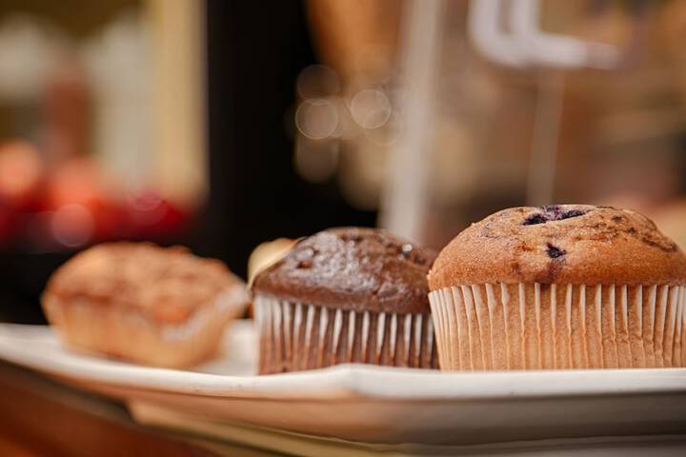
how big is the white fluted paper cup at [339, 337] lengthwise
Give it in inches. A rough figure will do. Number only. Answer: 3
